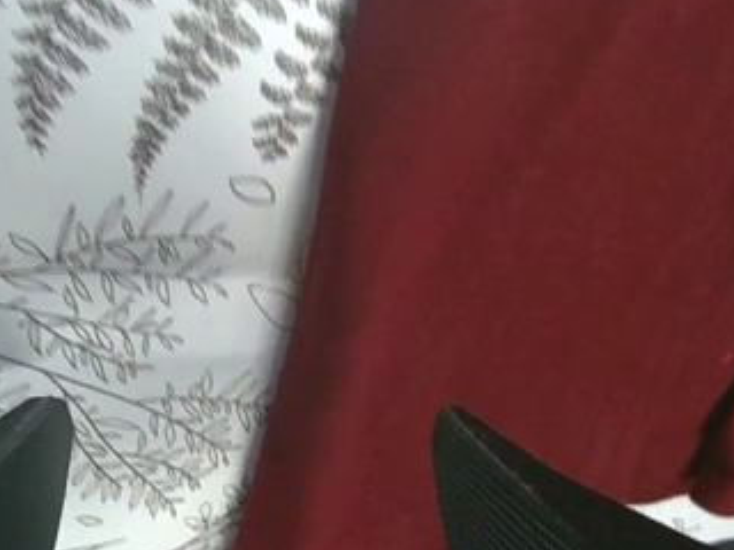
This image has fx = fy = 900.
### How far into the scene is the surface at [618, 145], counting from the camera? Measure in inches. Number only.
7.1

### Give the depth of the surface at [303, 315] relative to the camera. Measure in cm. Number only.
17.2

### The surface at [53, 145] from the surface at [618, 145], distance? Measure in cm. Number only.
10.6

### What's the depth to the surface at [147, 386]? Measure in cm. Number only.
17.0

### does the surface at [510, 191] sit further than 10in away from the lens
no

